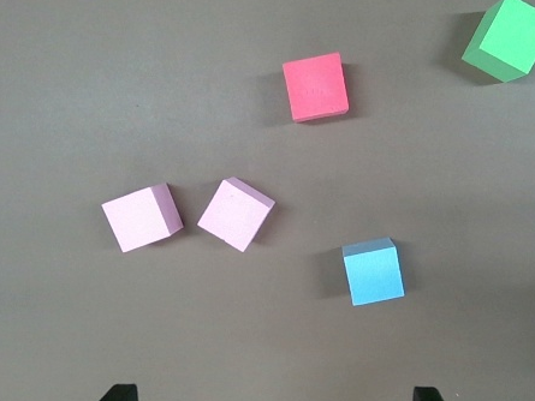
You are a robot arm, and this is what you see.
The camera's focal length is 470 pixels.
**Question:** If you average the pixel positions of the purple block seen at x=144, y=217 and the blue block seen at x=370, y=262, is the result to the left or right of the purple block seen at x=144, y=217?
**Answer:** right

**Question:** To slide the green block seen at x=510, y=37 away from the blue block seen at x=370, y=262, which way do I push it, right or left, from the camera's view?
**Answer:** right

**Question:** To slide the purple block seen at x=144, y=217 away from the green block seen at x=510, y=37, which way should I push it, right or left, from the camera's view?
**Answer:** left

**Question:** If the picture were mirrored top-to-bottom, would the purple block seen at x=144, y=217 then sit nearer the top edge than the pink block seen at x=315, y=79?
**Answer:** yes

